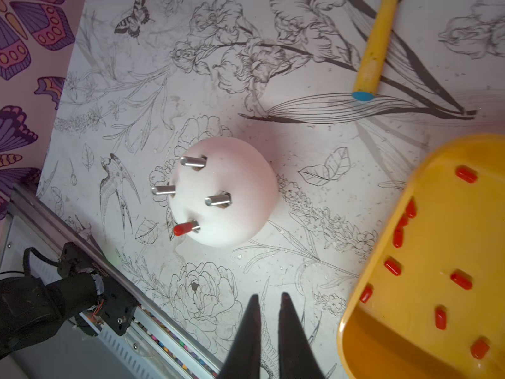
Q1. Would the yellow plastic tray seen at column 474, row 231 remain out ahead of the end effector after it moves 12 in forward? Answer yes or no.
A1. No

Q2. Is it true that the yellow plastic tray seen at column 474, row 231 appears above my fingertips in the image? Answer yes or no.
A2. Yes

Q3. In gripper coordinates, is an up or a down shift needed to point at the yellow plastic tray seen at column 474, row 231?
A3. Down

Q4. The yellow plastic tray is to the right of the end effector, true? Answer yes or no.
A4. Yes

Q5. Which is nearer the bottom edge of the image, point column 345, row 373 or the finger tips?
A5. Point column 345, row 373

